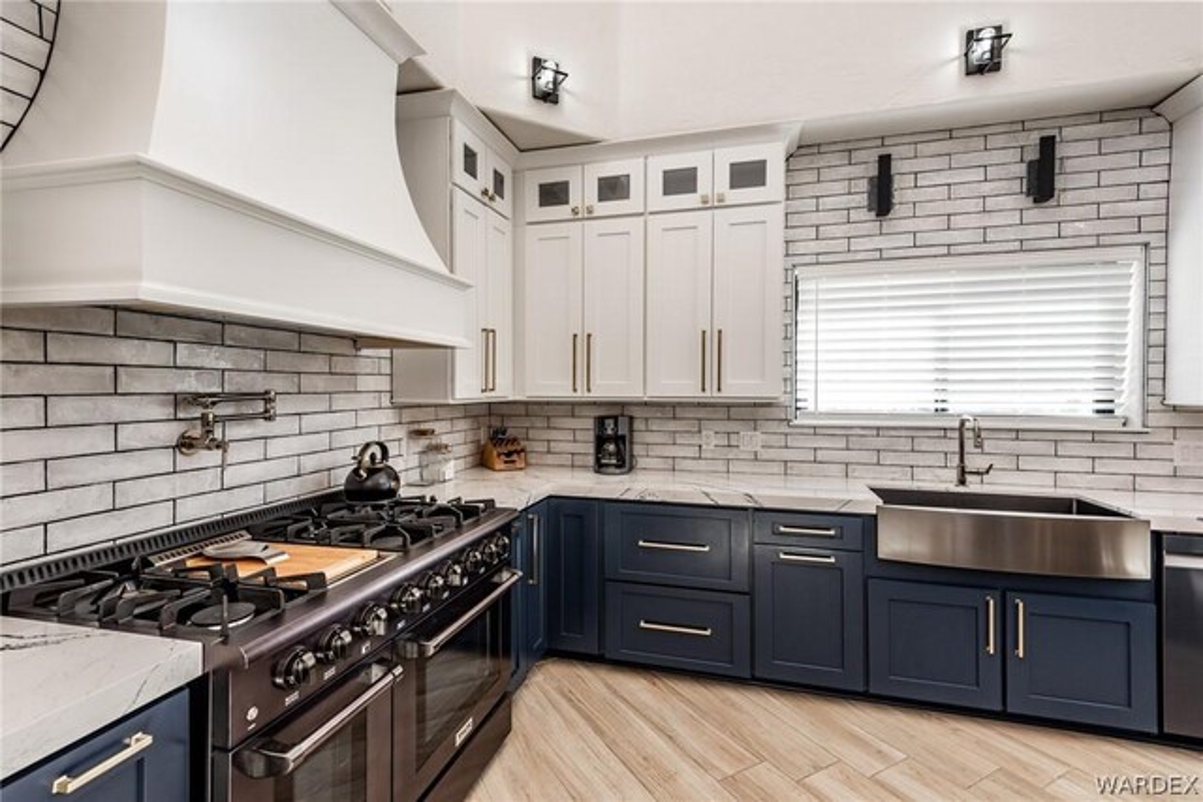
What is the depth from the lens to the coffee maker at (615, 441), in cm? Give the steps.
Opposite edges: (613, 414), (613, 474)
Real size parallel to the image plane ~ 32.5 cm
Size in pixels = 474 - 414 = 60 px
Focal length ~ 610 px
Depth = focal length * real size / size in pixels = 610 * 32.5 / 60 = 330.4 cm
